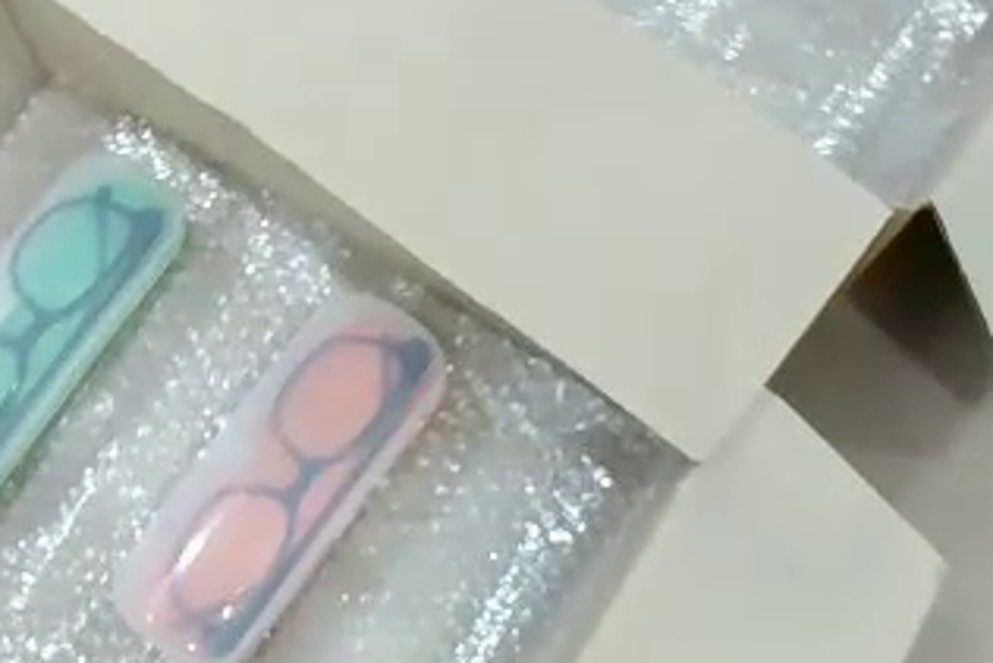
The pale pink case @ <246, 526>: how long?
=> Roughly 16.8cm.
